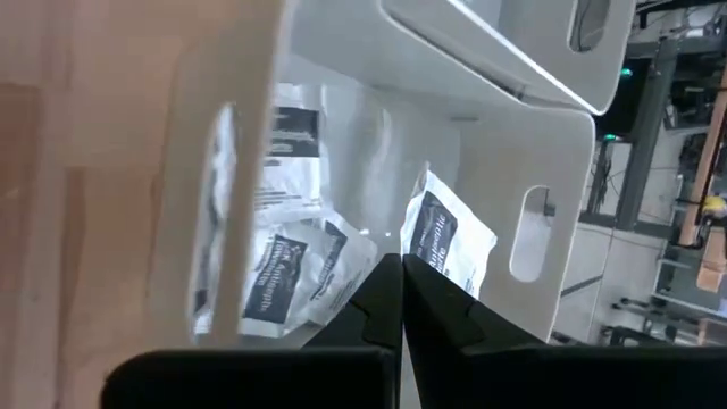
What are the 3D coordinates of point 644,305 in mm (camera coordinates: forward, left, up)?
(3043, -2311, -828)

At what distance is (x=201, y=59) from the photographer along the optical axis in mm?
128

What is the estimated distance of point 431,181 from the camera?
131mm

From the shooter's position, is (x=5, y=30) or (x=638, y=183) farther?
(x=638, y=183)

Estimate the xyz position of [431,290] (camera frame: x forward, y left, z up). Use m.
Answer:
(0.079, -0.014, -0.018)

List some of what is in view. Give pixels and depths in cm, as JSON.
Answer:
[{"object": "white packet", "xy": [449, 239], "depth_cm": 13.5}]

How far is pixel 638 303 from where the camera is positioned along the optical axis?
9.846 feet

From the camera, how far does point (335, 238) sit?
0.183 meters

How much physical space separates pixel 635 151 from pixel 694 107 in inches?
19.02

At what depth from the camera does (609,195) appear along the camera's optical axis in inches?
103.02

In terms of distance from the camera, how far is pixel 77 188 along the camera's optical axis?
11.1 centimetres

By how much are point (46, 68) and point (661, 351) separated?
0.477 ft

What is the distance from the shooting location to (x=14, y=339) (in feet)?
0.353

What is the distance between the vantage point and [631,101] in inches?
90.68

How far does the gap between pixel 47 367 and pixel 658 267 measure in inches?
145.10

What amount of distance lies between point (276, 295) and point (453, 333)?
11.6 cm

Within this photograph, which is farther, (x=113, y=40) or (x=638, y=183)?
(x=638, y=183)

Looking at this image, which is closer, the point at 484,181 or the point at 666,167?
the point at 484,181
